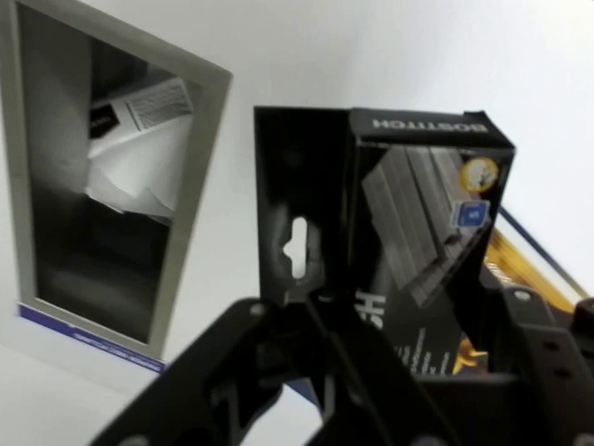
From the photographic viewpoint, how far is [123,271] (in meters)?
0.472

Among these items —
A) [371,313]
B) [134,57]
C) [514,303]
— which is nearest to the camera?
[514,303]

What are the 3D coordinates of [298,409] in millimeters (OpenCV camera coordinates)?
(2, 208, 508)

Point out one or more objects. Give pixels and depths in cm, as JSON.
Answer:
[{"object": "black box", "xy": [433, 210], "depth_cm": 12.3}]

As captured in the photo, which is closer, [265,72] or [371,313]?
[371,313]

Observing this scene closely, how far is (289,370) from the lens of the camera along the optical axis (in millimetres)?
120

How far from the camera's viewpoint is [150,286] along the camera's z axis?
46.2 cm

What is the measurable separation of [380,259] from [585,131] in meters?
0.202

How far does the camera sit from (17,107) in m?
0.355

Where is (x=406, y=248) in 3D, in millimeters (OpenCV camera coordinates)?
(31, 7, 130)

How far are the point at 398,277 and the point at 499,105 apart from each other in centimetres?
17.6

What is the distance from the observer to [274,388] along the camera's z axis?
0.121m

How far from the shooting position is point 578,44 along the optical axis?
0.234m

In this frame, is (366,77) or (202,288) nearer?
(366,77)

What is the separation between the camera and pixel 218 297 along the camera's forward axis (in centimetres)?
42.8

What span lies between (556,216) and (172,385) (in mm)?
284

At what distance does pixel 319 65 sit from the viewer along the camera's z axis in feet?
0.900

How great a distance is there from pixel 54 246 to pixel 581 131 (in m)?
0.464
